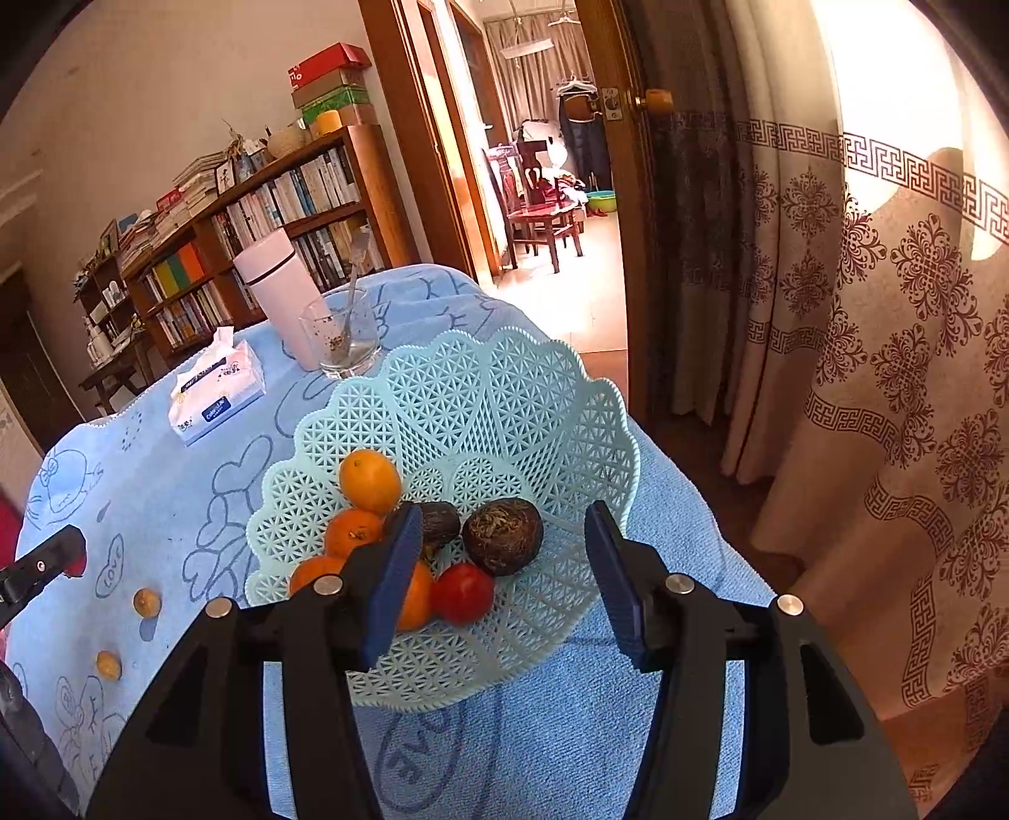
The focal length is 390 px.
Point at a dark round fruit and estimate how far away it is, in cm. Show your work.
Position in the image: (502, 533)
Opposite edges: (468, 554), (540, 518)
Size in the image = sqrt((540 - 468)^2 + (554 - 518)^2) = 80 px
Physical size: about 3.9 cm
Depth = focal length * physical size / size in the image = 390 * 3.9 / 80 = 19.0 cm
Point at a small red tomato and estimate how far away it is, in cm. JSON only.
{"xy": [464, 590], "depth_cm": 15.8}
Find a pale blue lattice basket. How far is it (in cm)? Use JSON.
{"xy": [474, 422], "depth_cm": 24.9}
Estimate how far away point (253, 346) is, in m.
0.466
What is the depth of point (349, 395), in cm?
25.1
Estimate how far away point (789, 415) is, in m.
0.698
